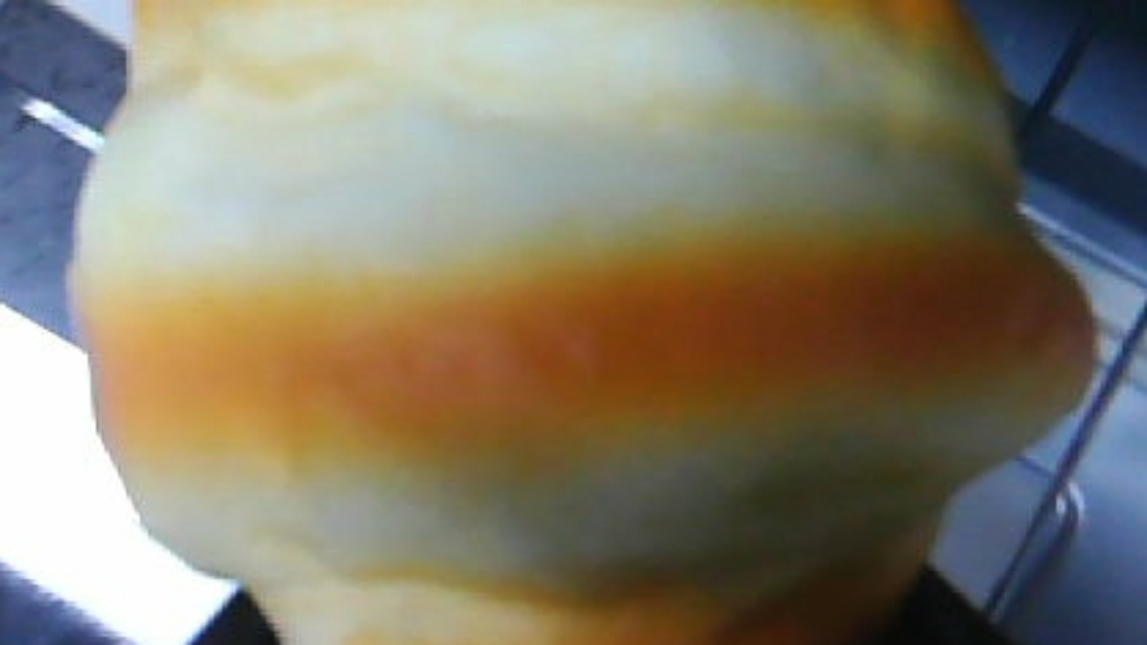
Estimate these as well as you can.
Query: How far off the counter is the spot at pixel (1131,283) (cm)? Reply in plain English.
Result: Its height is 4 cm.
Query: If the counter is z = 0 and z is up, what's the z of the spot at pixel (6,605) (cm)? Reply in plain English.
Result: It's 0 cm up.
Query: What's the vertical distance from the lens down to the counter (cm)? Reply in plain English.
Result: The camera is at 23 cm.
